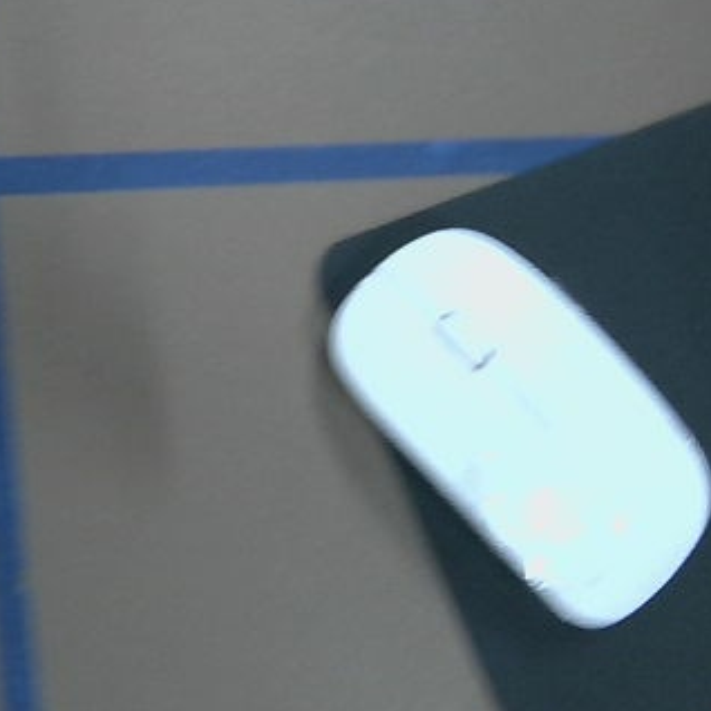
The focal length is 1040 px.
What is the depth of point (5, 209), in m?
0.263
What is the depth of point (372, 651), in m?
0.275
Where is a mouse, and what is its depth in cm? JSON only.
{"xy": [463, 352], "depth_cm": 27.3}
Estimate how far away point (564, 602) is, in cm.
27.7
